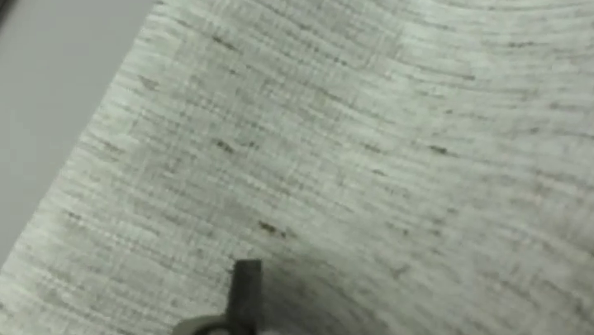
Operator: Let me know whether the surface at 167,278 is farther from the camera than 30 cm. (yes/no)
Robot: No.
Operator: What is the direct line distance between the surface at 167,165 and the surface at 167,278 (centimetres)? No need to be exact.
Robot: Approx. 3 cm.
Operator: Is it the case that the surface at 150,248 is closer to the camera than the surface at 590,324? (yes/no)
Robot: No.
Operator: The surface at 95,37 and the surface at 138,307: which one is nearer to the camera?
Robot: The surface at 138,307.
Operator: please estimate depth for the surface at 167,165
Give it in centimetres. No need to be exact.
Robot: Approx. 17 cm.
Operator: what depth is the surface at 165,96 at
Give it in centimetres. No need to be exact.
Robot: Approx. 17 cm.
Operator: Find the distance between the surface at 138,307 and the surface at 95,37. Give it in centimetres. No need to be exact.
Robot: Approx. 109 cm.
